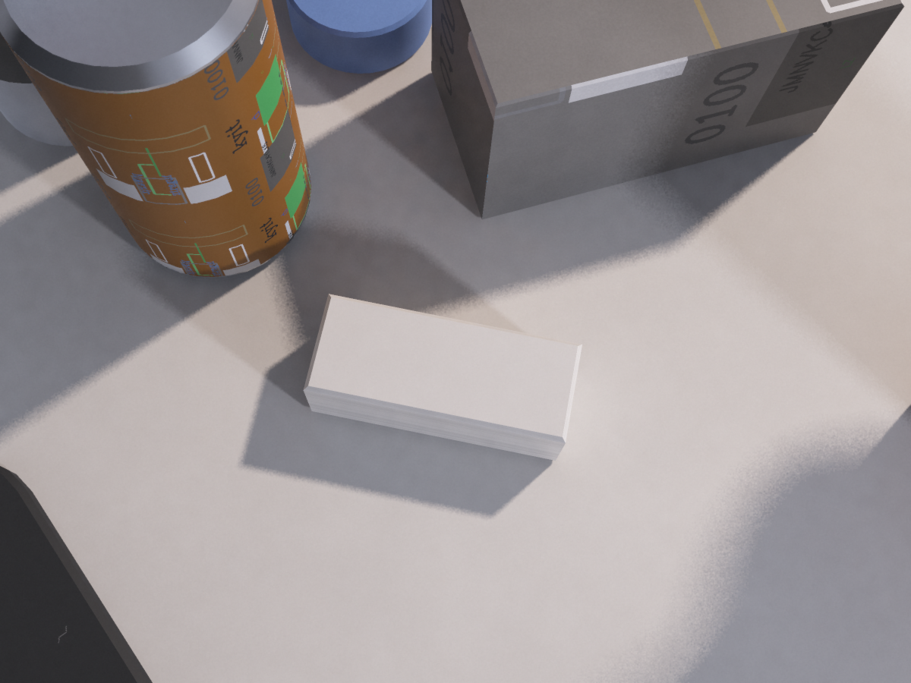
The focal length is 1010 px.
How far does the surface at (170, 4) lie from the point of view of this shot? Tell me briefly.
Close to 241 millimeters.
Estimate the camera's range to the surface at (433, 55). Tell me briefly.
Its depth is about 366 millimeters.
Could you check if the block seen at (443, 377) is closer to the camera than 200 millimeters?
nope
